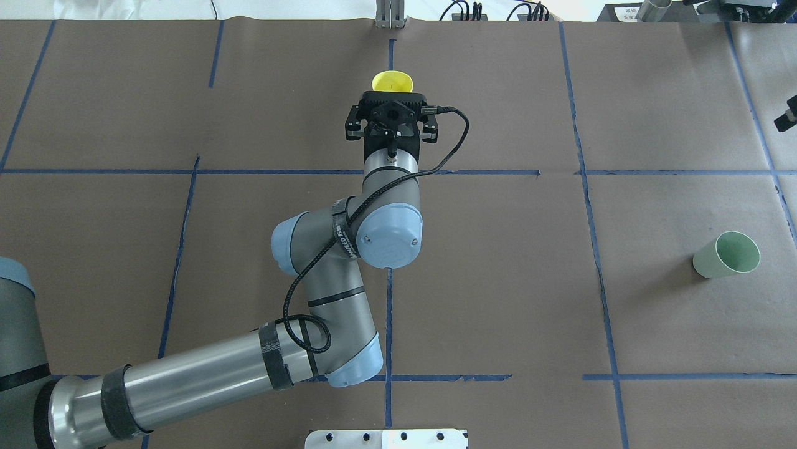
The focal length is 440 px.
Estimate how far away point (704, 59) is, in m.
0.996
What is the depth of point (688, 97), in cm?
97.1
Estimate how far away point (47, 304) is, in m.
0.794
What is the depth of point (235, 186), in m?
0.888
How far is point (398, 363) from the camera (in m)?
0.765
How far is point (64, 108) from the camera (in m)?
0.940
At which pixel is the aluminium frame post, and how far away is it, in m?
(389, 14), 0.991 m
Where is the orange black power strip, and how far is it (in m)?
(457, 11), 1.153 m
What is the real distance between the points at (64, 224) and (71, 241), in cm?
4.4
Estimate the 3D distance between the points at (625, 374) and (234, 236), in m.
0.761
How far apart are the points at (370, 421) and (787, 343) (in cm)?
76.1
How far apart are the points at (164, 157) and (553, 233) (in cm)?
80.6
